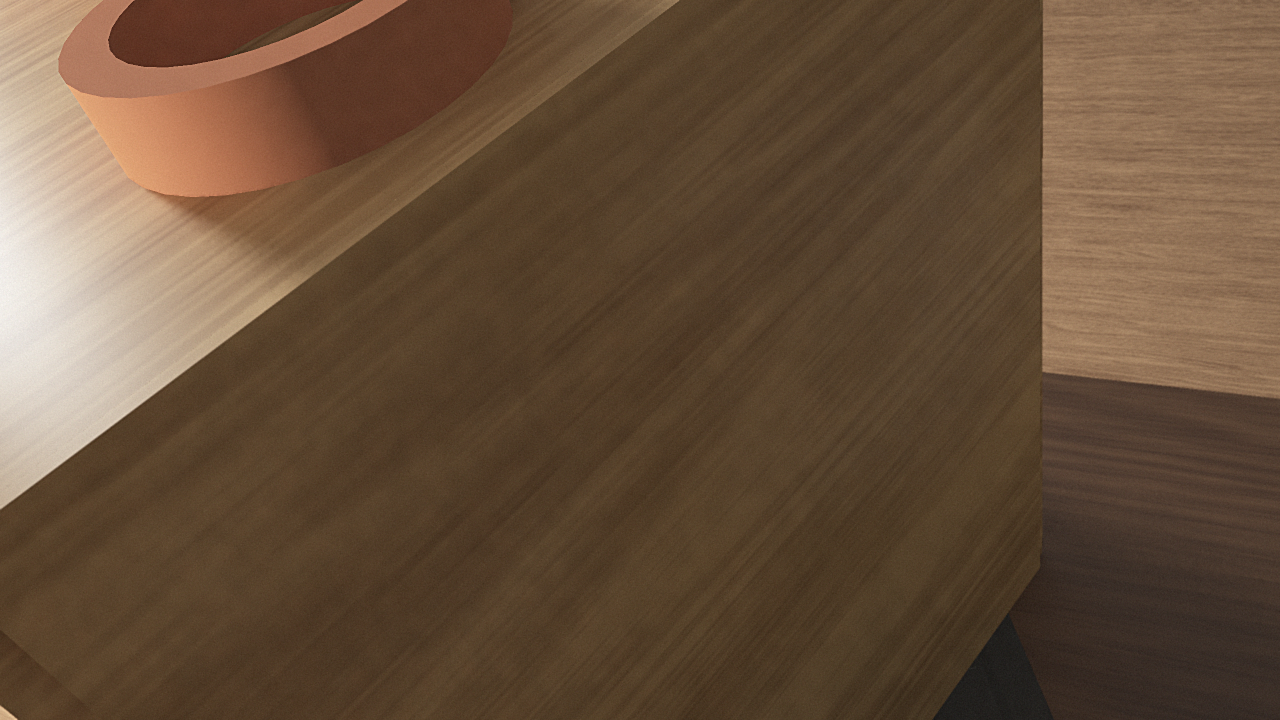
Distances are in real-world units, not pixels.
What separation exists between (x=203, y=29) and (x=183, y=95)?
0.076 metres

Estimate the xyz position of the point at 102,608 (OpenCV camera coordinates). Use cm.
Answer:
(-9.3, 4.3, 19.1)

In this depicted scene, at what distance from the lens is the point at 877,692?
47.1cm

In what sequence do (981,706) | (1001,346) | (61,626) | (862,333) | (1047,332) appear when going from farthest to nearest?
(1047,332) > (981,706) > (1001,346) > (862,333) > (61,626)

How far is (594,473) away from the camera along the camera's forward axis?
0.279m

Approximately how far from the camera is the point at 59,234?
23.6cm

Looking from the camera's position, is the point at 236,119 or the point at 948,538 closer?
the point at 236,119

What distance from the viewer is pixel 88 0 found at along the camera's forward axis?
34.7 centimetres

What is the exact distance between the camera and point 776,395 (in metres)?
0.330

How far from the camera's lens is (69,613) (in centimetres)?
18.7

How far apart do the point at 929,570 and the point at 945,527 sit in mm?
20

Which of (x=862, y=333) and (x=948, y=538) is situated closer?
(x=862, y=333)

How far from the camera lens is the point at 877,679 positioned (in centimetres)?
46.6

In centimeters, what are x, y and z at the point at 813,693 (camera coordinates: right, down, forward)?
(6.6, 12.8, 42.3)

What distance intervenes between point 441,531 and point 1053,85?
92.25 inches

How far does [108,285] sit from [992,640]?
47.0 cm

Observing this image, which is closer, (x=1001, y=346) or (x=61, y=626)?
(x=61, y=626)

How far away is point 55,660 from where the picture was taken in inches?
7.41

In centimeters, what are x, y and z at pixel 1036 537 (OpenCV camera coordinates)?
(20.1, 9.0, 56.0)

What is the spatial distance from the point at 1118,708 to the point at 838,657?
179 mm

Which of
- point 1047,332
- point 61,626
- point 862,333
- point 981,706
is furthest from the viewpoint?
point 1047,332

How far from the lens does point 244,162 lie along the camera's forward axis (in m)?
0.224

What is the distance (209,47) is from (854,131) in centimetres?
17.5
